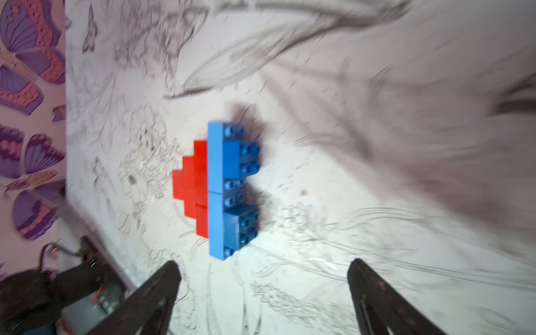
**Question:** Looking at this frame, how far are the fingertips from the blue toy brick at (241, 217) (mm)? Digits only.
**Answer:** 85

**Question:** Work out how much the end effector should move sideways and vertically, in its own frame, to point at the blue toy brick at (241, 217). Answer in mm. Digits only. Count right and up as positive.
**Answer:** (-23, -33)

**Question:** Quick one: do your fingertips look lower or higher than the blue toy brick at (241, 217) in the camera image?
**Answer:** lower

